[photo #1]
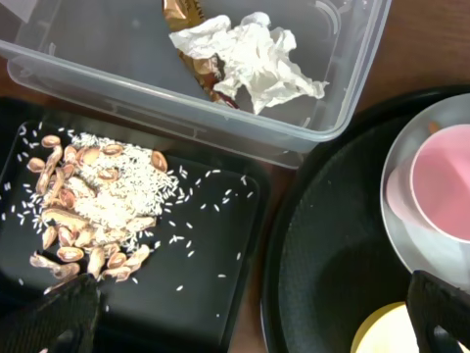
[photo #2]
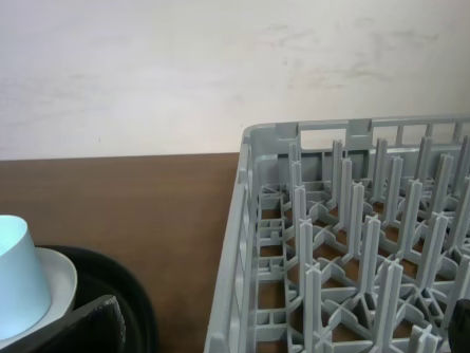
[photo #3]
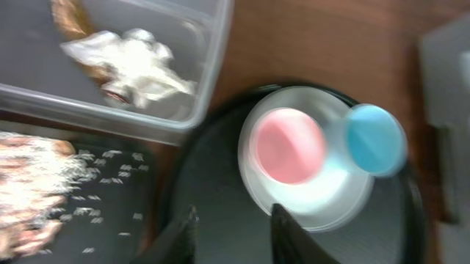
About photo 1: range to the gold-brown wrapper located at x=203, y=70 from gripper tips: 236 mm
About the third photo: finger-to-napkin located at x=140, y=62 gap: 231 mm
